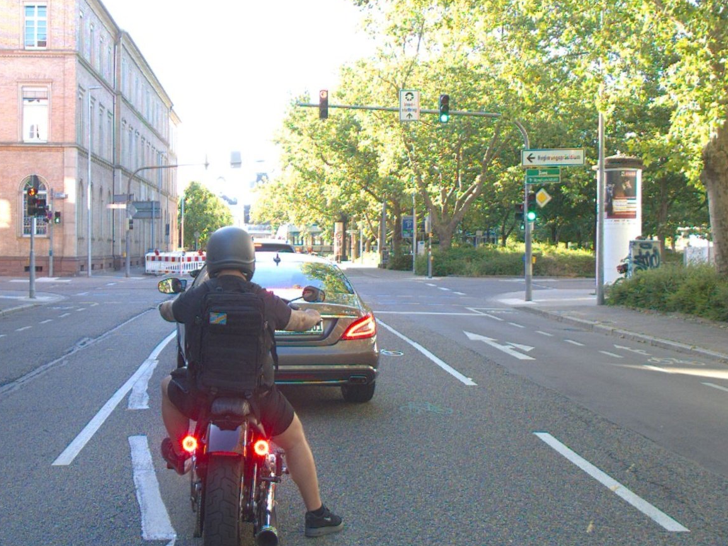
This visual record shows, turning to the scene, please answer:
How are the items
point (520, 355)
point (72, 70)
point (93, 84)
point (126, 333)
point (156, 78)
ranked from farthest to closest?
point (156, 78)
point (93, 84)
point (72, 70)
point (126, 333)
point (520, 355)

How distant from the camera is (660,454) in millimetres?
8004

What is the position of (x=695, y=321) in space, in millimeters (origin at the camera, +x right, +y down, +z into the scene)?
(6607, 926, 20976)

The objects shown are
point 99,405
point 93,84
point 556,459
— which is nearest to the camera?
point 556,459

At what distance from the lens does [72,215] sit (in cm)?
4710

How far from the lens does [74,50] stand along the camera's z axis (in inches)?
1850

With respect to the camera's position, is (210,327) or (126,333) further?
(126,333)

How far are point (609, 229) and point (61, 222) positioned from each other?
26.1 m

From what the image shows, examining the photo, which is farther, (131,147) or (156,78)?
(156,78)

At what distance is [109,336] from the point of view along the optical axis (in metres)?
17.5

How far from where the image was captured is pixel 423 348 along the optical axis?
617 inches

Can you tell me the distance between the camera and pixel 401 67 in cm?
5270

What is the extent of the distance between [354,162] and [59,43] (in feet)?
89.9

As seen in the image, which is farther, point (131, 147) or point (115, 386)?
point (131, 147)

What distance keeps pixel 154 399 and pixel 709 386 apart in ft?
21.1

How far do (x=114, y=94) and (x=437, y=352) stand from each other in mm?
47575

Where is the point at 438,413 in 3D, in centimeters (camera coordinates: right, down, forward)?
(69, 125, 960)

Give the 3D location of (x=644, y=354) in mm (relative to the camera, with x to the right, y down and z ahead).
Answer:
(4295, 1185, 16099)

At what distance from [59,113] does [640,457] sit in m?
43.3

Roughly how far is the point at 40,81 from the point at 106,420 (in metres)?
41.2

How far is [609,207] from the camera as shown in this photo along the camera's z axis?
3295 cm

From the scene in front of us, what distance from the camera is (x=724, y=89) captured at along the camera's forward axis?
2159cm

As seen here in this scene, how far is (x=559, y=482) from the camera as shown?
6952 millimetres
